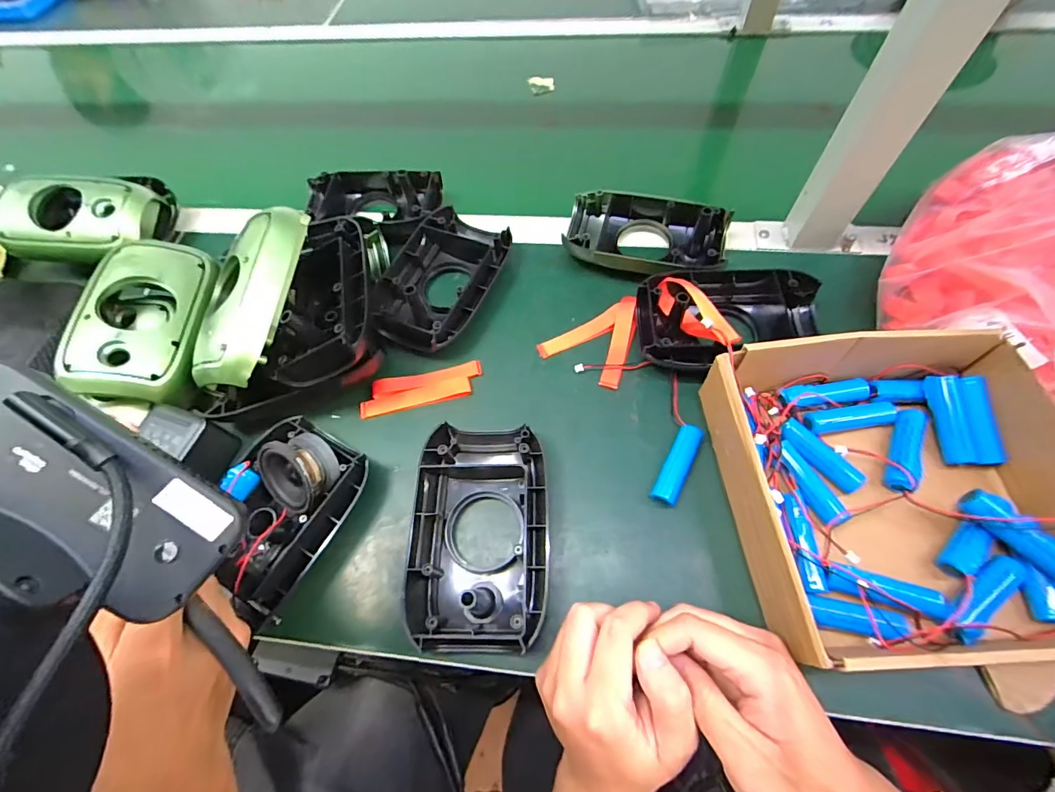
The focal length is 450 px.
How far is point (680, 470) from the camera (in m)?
0.348
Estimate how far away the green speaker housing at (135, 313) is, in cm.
39.4
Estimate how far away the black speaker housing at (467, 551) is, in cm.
33.0
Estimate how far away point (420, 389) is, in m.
0.406
